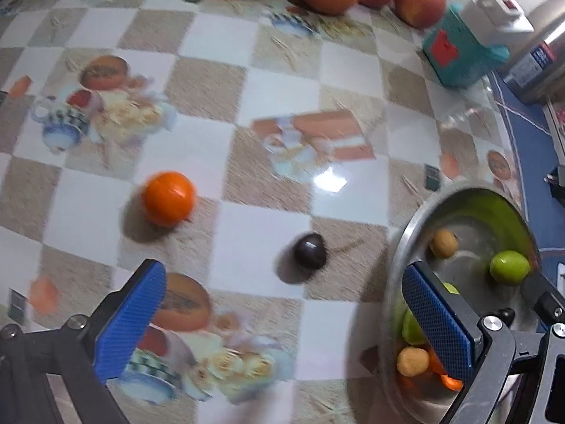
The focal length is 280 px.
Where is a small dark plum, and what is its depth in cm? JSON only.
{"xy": [310, 250], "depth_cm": 18.0}
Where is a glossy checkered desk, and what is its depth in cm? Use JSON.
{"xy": [259, 74], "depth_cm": 24.2}
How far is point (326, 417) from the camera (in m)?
0.16
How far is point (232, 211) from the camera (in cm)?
19.8
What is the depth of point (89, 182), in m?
0.18
